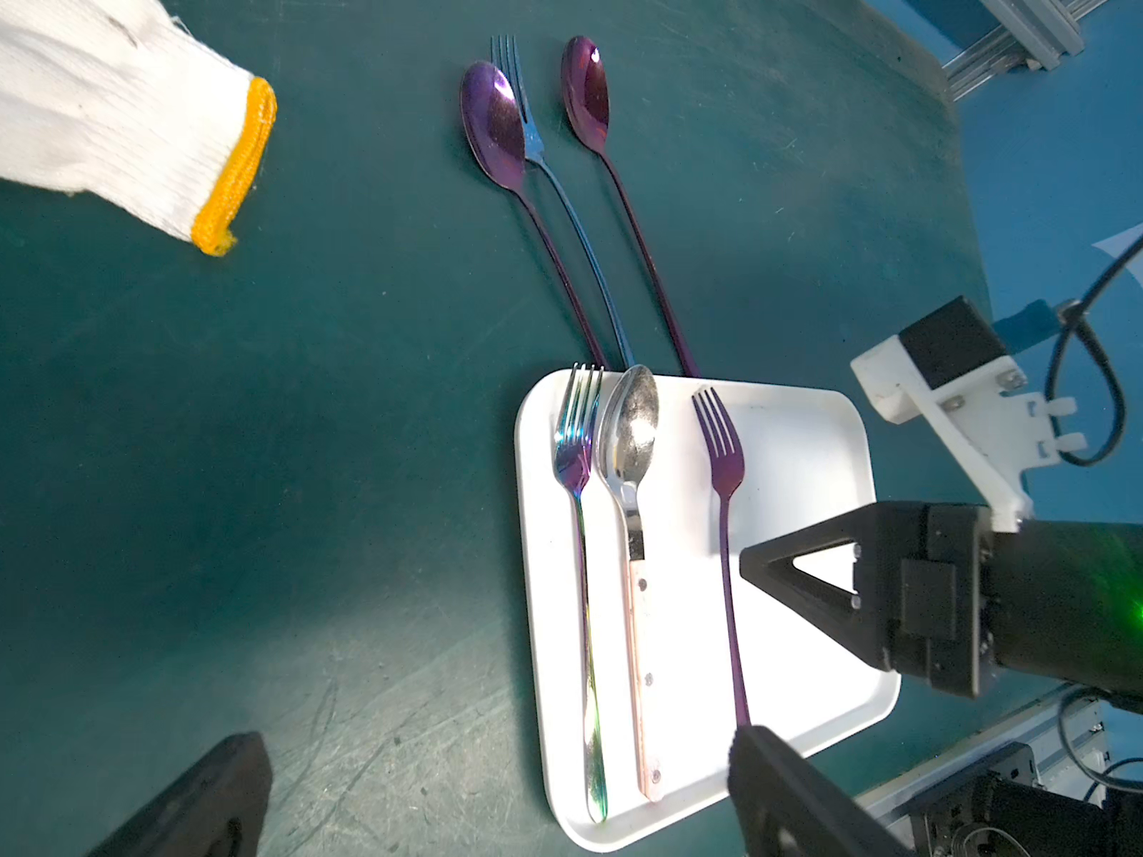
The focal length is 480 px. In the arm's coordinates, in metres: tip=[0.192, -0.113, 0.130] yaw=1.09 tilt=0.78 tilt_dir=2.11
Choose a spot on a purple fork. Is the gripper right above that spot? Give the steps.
Purple fork: at (716, 423)
Going straight down, the gripper lands at: (370, 624)
Gap right in the image ~ 0.203 m
Gap up in the image ~ 0.097 m
Image right, in the arm's axes = (cos(yaw), sin(yaw)) = (cos(1.09), sin(1.09)) = (0.462, 0.887)
Image up, in the arm's axes = (-sin(yaw), cos(yaw)) = (-0.887, 0.462)
Move = gap right * image right + gap up * image up = 0.203 * (0.462, 0.887) + 0.097 * (-0.887, 0.462) = (0.008, 0.225) m
Target = tip + move = (0.192, -0.113) + (0.008, 0.225) = (0.200, 0.112) m
Length of the move = sqrt(0.008**2 + 0.225**2) = 0.225 m
Lined up (within 0.02 m)? 0.225 >= 0.02, so no
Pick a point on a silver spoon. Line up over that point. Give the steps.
Silver spoon: at (625, 435)
Going straight down, the gripper lands at: (370, 624)
Gap right in the image ~ 0.120 m
Gap up in the image ~ 0.081 m
Image right, in the arm's axes = (cos(yaw), sin(yaw)) = (cos(1.09), sin(1.09)) = (0.462, 0.887)
Image up, in the arm's axes = (-sin(yaw), cos(yaw)) = (-0.887, 0.462)
Move = gap right * image right + gap up * image up = 0.120 * (0.462, 0.887) + 0.081 * (-0.887, 0.462) = (-0.016, 0.144) m
Target = tip + move = (0.192, -0.113) + (-0.016, 0.144) = (0.176, 0.031) m
Length of the move = sqrt((-0.016)**2 + 0.144**2) = 0.145 m
Lined up before the move (within 0.02 m)? 0.145 >= 0.02, so no
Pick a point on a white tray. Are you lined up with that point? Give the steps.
White tray: at (816, 694)
Going straight down, the gripper lands at: (370, 624)
Gap right in the image ~ 0.290 m
Gap up in the image ~ -0.063 m
Image right, in the arm's axes = (cos(yaw), sin(yaw)) = (cos(1.09), sin(1.09)) = (0.462, 0.887)
Image up, in the arm's axes = (-sin(yaw), cos(yaw)) = (-0.887, 0.462)
Move = gap right * image right + gap up * image up = 0.290 * (0.462, 0.887) + (-0.063) * (-0.887, 0.462) = (0.190, 0.228) m
Target = tip + move = (0.192, -0.113) + (0.190, 0.228) = (0.382, 0.115) m
Length of the move = sqrt(0.190**2 + 0.228**2) = 0.297 m
Lined up (within 0.02 m)? 0.297 >= 0.02, so no
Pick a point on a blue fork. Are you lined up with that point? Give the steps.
Blue fork: at (501, 46)
Going straight down, the gripper lands at: (370, 624)
Gap right in the image ~ 0.059 m
Gap up in the image ~ 0.290 m
Image right, in the arm's axes = (cos(yaw), sin(yaw)) = (cos(1.09), sin(1.09)) = (0.462, 0.887)
Image up, in the arm's axes = (-sin(yaw), cos(yaw)) = (-0.887, 0.462)
Move = gap right * image right + gap up * image up = 0.059 * (0.462, 0.887) + 0.290 * (-0.887, 0.462) = (-0.230, 0.186) m
Target = tip + move = (0.192, -0.113) + (-0.230, 0.186) = (-0.038, 0.073) m
Length of the move = sqrt((-0.230)**2 + 0.186**2) = 0.296 m
Lined up (within 0.02 m)? 0.296 >= 0.02, so no
